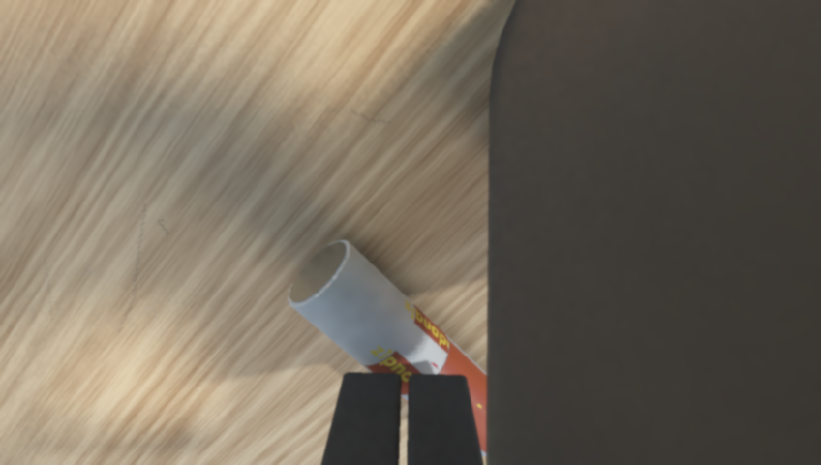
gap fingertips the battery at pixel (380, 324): 0.5 in
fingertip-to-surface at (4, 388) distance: 3.4 in
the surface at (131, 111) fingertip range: 2.5 in
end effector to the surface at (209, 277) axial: 0.6 in
